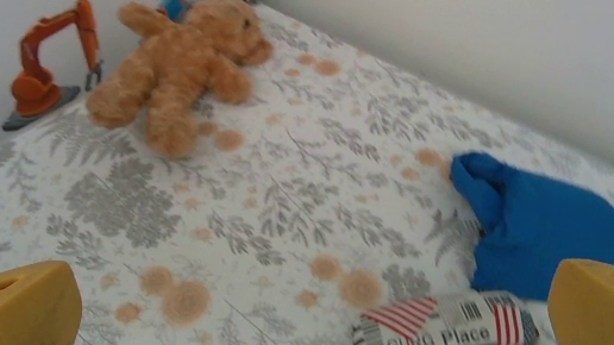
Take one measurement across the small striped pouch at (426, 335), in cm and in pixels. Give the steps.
Actual size ≈ 16.2 cm
Opposite edges: (352, 344), (534, 323)
Apparent size = √((534 - 352)² + (344 - 323)²) = 183 px
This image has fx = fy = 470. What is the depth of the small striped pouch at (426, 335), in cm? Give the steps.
Distance = focal length · actual size / apparent size = 470 · 16.2 / 183 = 41.6 cm
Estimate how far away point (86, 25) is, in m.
0.729
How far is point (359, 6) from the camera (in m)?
0.776
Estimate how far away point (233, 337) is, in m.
0.436
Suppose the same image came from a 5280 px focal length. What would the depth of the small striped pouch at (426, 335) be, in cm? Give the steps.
Distance = focal length · actual size / apparent size = 5280 · 16.2 / 183 = 467.4 cm
